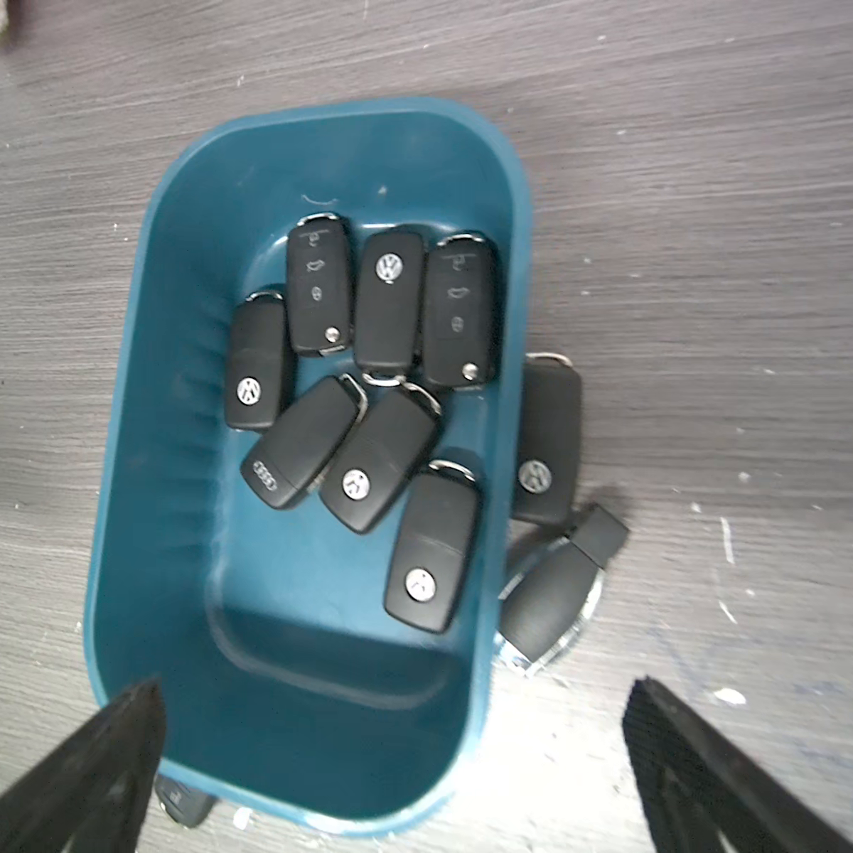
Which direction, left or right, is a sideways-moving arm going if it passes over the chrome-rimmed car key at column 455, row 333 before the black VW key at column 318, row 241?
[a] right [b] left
[b] left
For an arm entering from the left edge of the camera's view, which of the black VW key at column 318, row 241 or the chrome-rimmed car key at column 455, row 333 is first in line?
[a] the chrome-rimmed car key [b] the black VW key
[b] the black VW key
